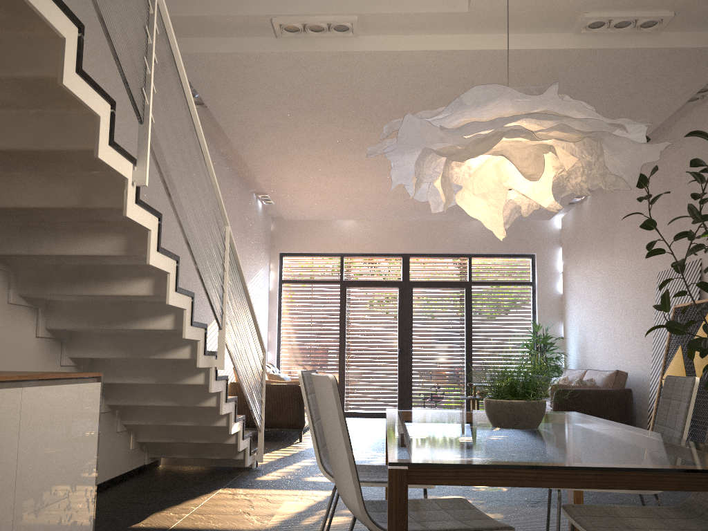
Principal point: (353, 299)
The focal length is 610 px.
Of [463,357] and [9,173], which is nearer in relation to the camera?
[9,173]

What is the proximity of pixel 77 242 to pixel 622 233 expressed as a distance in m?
6.95

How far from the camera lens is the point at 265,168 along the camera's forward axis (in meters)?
7.86

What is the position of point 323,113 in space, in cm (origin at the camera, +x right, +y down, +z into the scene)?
(-30, -185, 611)

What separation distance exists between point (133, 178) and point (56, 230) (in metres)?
0.63

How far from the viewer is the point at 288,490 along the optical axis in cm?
457

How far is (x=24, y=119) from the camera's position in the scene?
2.54 m

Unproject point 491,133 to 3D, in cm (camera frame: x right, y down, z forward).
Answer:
(49, -59, 216)

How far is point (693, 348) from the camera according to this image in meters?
4.97

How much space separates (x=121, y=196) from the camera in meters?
2.79

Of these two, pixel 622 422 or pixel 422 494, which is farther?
pixel 622 422

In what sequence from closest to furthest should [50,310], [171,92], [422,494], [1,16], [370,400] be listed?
[1,16]
[171,92]
[50,310]
[422,494]
[370,400]

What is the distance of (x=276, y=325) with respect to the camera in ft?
35.5

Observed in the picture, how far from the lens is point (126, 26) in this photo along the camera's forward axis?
2.59 metres

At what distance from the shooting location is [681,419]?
252 centimetres

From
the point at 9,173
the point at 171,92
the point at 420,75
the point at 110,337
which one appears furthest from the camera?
the point at 420,75

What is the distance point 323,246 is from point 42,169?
820cm

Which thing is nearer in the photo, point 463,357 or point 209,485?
point 209,485

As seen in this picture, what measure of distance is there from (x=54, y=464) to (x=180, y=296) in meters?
1.13

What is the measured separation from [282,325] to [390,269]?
218 cm

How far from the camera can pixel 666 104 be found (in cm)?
578

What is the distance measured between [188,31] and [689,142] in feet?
16.3

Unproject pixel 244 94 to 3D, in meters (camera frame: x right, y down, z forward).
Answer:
(-1.02, -1.90, 5.69)
